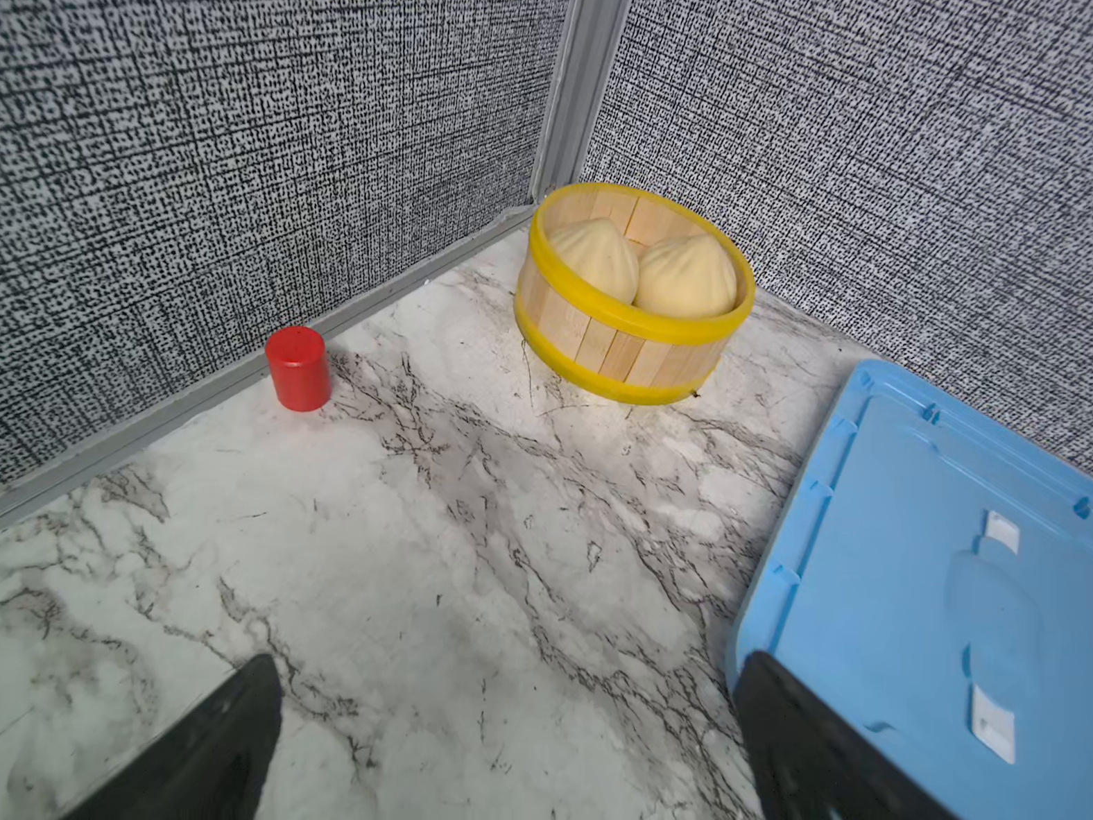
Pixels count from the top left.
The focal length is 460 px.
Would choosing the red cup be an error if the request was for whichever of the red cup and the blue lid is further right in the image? yes
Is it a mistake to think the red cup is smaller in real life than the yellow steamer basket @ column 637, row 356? no
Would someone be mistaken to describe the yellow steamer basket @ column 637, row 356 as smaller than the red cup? yes
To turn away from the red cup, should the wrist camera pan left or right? right
